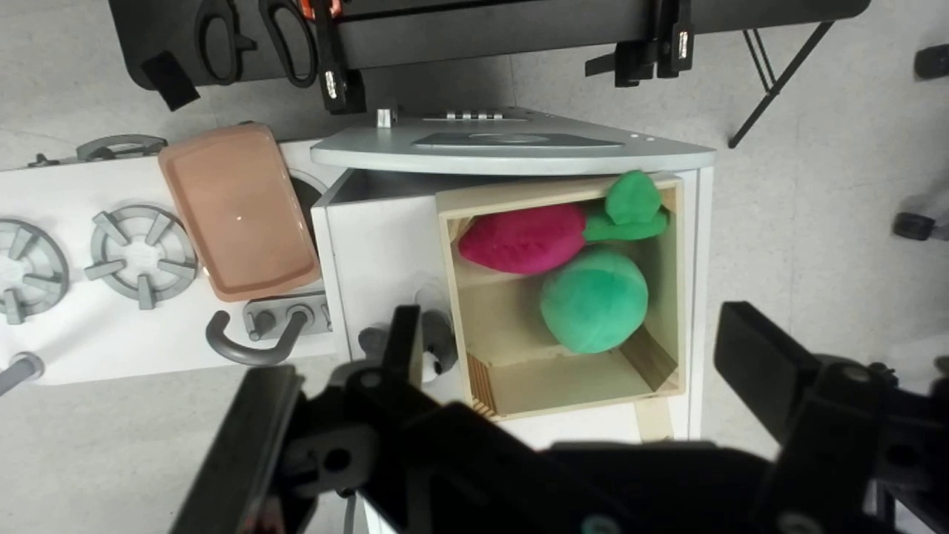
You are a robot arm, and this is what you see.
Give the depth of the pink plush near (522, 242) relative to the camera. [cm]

30.4 cm

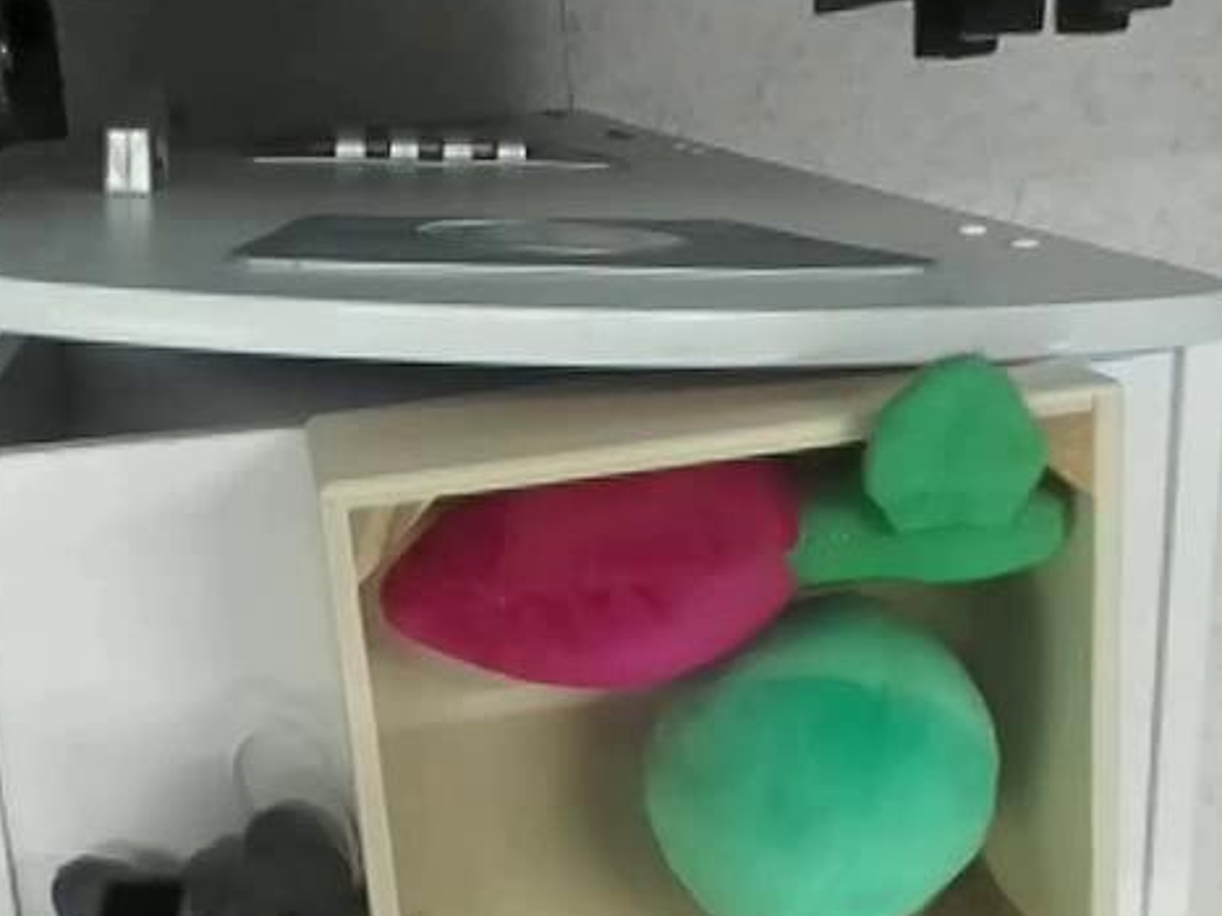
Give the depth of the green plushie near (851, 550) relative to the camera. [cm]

33.6 cm

